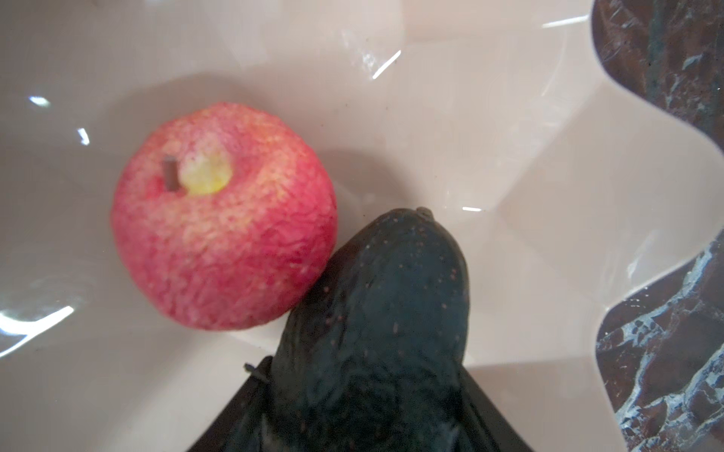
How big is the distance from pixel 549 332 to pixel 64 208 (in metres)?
0.174

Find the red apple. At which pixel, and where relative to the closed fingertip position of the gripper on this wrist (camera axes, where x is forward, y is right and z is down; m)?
[223, 242], offset (-0.037, -0.030, -0.047)

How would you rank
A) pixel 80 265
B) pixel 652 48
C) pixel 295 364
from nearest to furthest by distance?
1. pixel 295 364
2. pixel 80 265
3. pixel 652 48

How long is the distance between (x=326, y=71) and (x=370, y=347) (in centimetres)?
8.2

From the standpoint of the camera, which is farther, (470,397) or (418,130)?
(418,130)

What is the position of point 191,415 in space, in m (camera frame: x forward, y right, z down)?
(0.104, -0.069, 0.073)

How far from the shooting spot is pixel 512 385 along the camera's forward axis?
103mm

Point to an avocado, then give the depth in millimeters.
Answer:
(376, 313), 65 millimeters

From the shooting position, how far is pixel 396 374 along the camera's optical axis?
0.062 metres

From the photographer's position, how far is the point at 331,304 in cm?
6.8

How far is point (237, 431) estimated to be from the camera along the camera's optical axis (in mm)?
63

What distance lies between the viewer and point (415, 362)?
0.207ft

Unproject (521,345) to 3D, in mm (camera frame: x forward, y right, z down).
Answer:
(103, 65, 46)

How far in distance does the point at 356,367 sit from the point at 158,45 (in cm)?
10.0

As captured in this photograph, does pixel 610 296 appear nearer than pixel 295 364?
No

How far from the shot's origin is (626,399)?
184 mm

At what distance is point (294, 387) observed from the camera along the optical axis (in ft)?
0.210

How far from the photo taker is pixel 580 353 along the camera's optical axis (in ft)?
0.308

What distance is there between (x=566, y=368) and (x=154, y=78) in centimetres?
16.9
